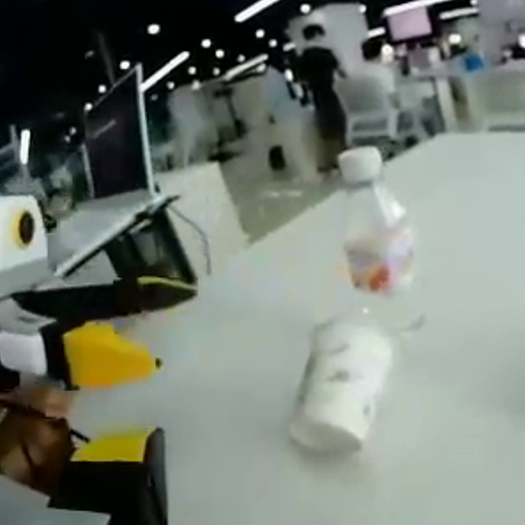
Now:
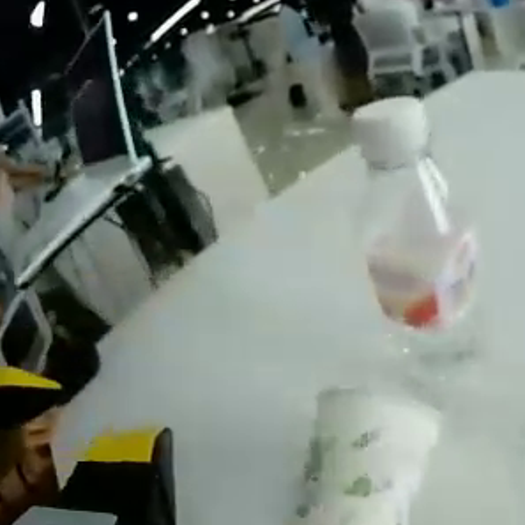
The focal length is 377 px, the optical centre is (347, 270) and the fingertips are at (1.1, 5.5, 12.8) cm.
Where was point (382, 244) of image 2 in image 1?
[355, 235]
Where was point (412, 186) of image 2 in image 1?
[372, 199]
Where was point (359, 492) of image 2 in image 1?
[339, 379]
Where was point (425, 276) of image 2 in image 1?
[380, 253]
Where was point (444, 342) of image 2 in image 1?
[396, 310]
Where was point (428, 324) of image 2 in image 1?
[382, 288]
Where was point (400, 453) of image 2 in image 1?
[368, 357]
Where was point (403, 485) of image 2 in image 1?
[371, 379]
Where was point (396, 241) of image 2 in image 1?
[363, 233]
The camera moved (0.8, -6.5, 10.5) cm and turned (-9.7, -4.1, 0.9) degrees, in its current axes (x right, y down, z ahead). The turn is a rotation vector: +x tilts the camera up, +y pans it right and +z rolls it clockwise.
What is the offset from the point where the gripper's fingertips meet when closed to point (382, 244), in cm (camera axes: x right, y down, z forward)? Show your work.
Match in image 1: (355, 235)
Lens distortion: small
With the camera's turn undone = (355, 235) rotated by (9.7, 4.1, -0.9) degrees = (382, 168)
Disparity in y = 168 - 244 = -76 px
Pixels from centre = 168 - 270 = -102 px
Depth = (focal length * move down - pixels from centre * move ahead) / disparity = (377 * (-6.5) - (-102) * 10.5) / (-76) = (-2450.5 - (-1071)) / (-76) = -1379.5 / (-76) = 18.2 cm
Right of the camera = (x - centre x) * depth / focal length = (382 - 347) * 18.2 / 377 = 1.7 cm
Down from the camera = (y - centre y) * depth / focal length = (244 - 270) * 18.2 / 377 = -1.3 cm
Offset = (right, down, depth) - fingertips = (1.7, -1.3, 18.2) - (1.1, 5.5, 12.8) = (0.6, -6.8, 5.4) cm
Would the fingertips close on that exact spot? no
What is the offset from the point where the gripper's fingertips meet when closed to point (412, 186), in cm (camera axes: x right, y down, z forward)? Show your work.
Match in image 1: (372, 199)
Lens distortion: small
With the camera's turn undone = (372, 199) rotated by (9.7, 4.1, -0.9) degrees = (400, 129)
Disparity in y = 129 - 186 = -57 px
Pixels from centre = 129 - 270 = -141 px
Depth = (focal length * move down - pixels from centre * move ahead) / disparity = (377 * (-6.5) - (-141) * 10.5) / (-57) = (-2450.5 - (-1480.5)) / (-57) = -970 / (-57) = 17.0 cm
Right of the camera = (x - centre x) * depth / focal length = (412 - 347) * 17.0 / 377 = 2.9 cm
Down from the camera = (y - centre y) * depth / focal length = (186 - 270) * 17.0 / 377 = -3.8 cm
Offset = (right, down, depth) - fingertips = (2.9, -3.8, 17.0) - (1.1, 5.5, 12.8) = (1.8, -9.3, 4.2) cm
Would the fingertips close on that exact spot? no
